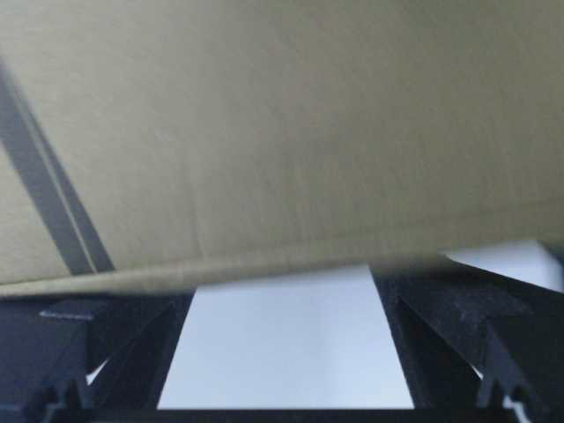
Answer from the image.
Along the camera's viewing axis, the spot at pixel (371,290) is 29.1 cm out.
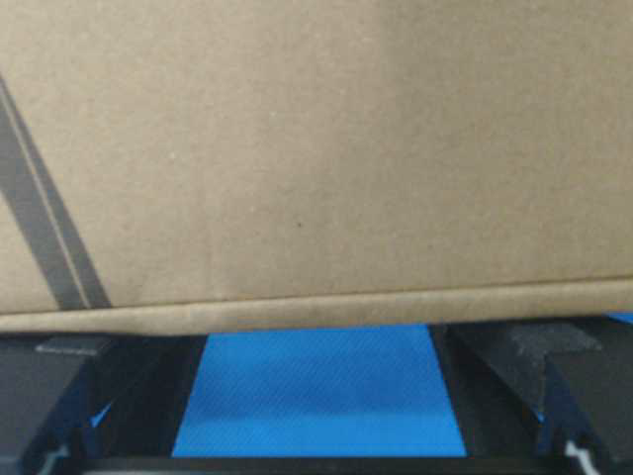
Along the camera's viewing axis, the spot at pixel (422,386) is 20.5 cm out.
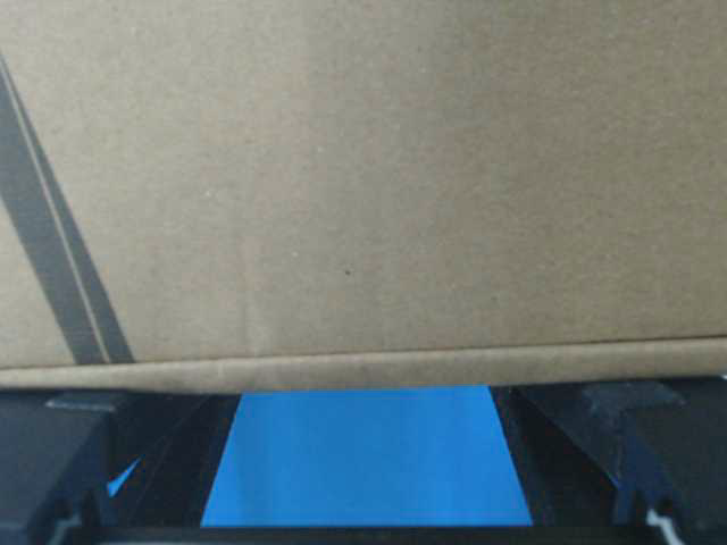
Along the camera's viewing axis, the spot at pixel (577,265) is 9.3 cm out.
